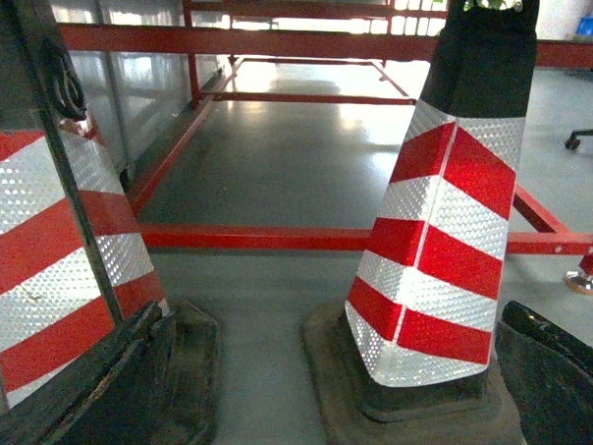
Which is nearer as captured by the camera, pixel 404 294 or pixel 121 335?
pixel 121 335

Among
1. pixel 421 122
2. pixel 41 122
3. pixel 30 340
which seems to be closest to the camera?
pixel 41 122

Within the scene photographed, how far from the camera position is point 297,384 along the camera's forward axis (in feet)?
2.35

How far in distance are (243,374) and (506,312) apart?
69.9 cm

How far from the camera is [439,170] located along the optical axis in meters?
0.50

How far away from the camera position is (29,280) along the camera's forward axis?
0.43 metres

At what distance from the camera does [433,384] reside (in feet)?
2.04

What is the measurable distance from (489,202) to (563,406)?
0.49m

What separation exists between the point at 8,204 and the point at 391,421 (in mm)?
592

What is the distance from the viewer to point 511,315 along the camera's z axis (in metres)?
0.10

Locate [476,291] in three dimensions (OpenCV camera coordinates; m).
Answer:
(0.257, 0.098, 0.559)

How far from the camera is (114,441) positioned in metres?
0.07

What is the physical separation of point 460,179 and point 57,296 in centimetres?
49.7

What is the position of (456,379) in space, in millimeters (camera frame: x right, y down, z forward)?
(256, 252, 626)

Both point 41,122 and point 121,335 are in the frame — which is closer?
point 121,335

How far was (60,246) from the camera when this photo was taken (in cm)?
42.4

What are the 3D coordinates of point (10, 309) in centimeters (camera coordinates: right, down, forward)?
(-32.1, 9.9, 44.5)

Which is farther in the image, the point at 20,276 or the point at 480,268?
the point at 480,268

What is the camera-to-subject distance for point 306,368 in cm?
74.4

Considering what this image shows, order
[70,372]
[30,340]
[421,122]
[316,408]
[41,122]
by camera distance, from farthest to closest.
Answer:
[316,408], [421,122], [30,340], [41,122], [70,372]

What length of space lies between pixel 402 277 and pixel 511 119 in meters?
0.24

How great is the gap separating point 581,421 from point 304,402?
67.6cm

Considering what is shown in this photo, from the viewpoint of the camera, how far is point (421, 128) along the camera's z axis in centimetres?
53.3
